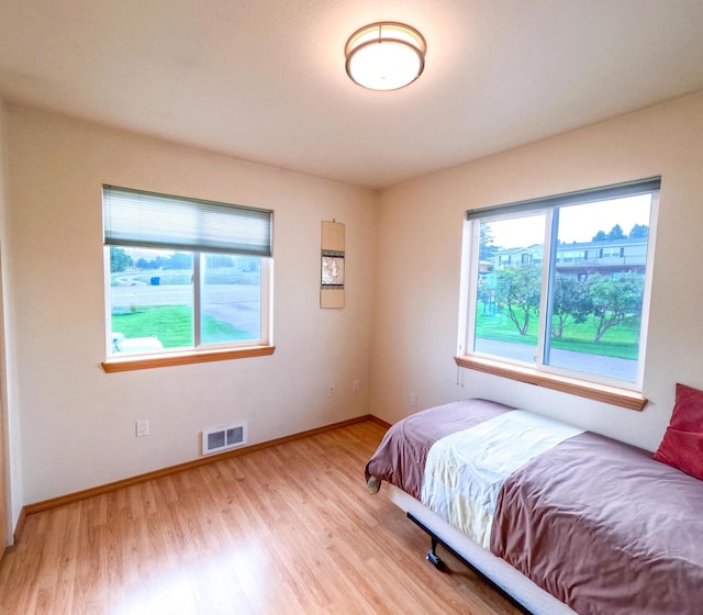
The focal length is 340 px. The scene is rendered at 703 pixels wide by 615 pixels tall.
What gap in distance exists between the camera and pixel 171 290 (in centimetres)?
258

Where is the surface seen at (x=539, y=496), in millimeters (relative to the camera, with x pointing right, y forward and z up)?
(793, 1423, -798)

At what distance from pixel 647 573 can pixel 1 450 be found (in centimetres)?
283

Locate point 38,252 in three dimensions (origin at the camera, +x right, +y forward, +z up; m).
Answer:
(-1.88, 2.03, 0.33)

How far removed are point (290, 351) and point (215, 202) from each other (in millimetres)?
1405

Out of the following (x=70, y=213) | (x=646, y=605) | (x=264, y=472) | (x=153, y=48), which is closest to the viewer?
(x=646, y=605)

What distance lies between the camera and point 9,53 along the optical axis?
148 centimetres

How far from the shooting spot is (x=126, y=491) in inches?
91.9

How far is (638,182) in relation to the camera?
6.21 ft

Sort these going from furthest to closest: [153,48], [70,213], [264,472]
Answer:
1. [264,472]
2. [70,213]
3. [153,48]

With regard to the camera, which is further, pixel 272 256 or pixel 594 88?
pixel 272 256

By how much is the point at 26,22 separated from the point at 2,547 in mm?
2423

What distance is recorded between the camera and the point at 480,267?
110 inches

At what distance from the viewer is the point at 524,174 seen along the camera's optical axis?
2.36 meters

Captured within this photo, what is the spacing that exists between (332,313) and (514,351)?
1.66 m

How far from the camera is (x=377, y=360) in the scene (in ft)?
11.9

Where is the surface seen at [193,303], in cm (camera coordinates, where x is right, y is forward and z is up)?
(-125, 267, 3)

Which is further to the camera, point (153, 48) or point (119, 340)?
point (119, 340)

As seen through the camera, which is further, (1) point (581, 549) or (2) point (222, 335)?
(2) point (222, 335)

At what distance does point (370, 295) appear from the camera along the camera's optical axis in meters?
3.63

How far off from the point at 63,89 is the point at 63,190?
594 millimetres

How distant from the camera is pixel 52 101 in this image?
1.88 metres

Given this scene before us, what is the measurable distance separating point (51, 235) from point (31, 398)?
996 millimetres
